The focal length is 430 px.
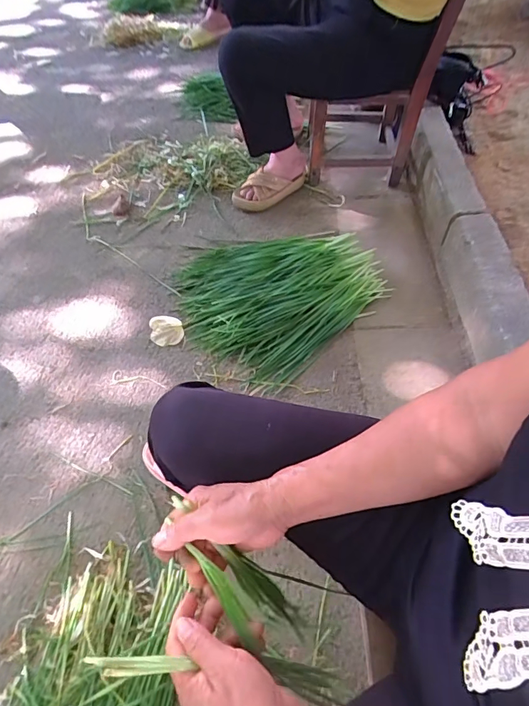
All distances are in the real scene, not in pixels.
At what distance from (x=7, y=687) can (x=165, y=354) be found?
0.63 metres

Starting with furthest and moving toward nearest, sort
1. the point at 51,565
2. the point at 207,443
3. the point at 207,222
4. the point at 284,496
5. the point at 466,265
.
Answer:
the point at 207,222 → the point at 466,265 → the point at 51,565 → the point at 207,443 → the point at 284,496

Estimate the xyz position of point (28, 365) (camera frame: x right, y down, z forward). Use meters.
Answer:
(-0.537, 0.028, 0.985)

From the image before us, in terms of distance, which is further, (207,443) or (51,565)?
(51,565)

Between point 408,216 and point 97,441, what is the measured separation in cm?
107.7

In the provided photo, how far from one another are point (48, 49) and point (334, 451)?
2.52m

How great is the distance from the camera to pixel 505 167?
147.5 centimetres

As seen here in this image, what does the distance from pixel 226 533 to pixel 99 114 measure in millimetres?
1798

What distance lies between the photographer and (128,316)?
1.06 meters

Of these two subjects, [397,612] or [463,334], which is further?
[463,334]

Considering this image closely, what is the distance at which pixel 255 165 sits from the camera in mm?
1384

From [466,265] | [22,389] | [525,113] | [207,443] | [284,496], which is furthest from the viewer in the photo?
[525,113]

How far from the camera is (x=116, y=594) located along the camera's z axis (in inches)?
27.86

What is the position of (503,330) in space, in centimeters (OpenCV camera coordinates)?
(49.5, -4.6, 89.3)

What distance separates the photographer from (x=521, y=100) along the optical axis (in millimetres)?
1811

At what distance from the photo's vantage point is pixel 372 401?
926 millimetres

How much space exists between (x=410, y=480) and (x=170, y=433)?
229 mm

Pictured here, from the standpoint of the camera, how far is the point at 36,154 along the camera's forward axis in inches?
59.29

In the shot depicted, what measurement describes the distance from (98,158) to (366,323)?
1.08 metres

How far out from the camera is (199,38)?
2241 millimetres

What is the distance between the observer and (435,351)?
3.304ft

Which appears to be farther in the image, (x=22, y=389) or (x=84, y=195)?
(x=84, y=195)

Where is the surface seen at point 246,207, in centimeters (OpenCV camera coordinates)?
(-5.4, -43.5, 128.8)
